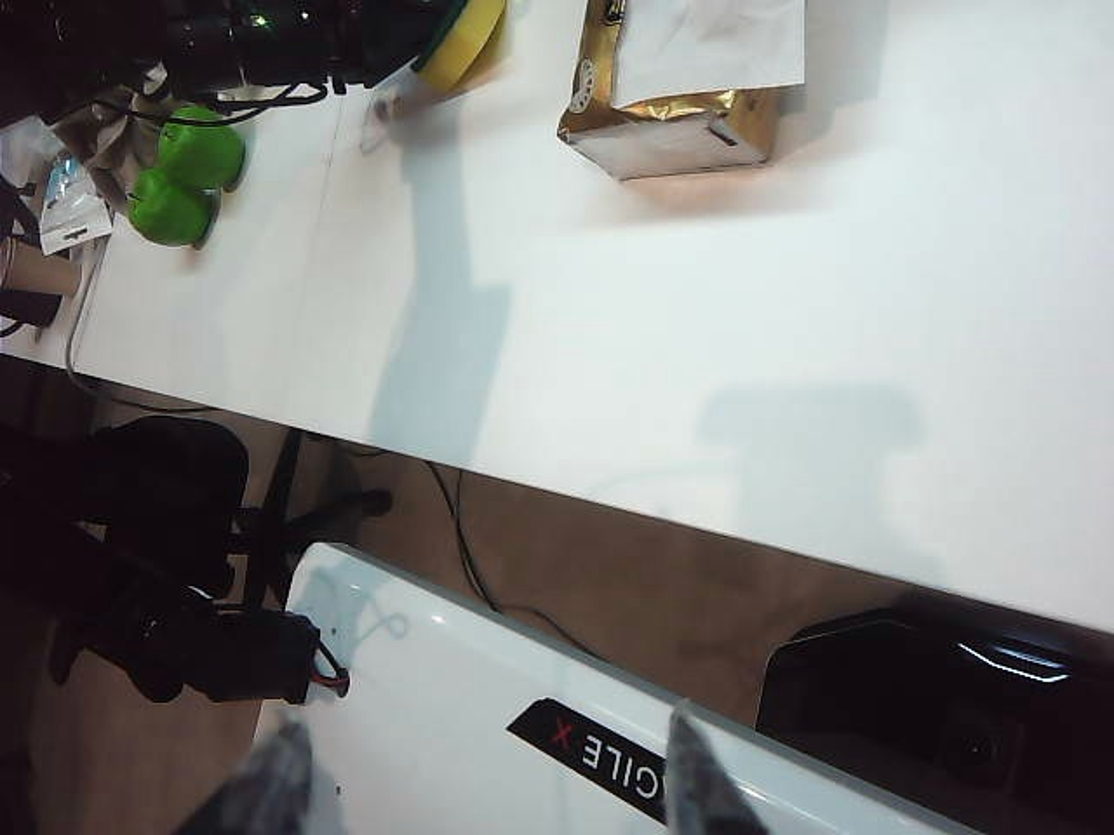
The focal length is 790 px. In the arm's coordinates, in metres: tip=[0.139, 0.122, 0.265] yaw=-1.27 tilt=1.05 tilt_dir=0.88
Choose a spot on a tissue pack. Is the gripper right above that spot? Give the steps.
Tissue pack: pixel (721, 129)
Where the gripper would land: (1055, 674)
Gap right in the picture ≈ -0.091 m
Gap up in the picture ≈ 0.227 m
Picture right, in the arm's axes = (cos(yaw), sin(yaw)) = (cos(-1.27), sin(-1.27)) = (0.296, -0.955)
Picture up, in the arm's axes = (-sin(yaw), cos(yaw)) = (0.955, 0.296)
Move = gap right × picture right + gap up × picture up = -0.091 × (0.296, -0.955) + 0.227 × (0.955, 0.296) = (0.190, 0.154) m
Goal = tip + move = (0.139, 0.122) + (0.190, 0.154) = (0.329, 0.276) m
Distance to move = √(0.190² + 0.154²) = 0.245 m
Lined up (within 0.02 m)? 0.245 ≥ 0.02, so no
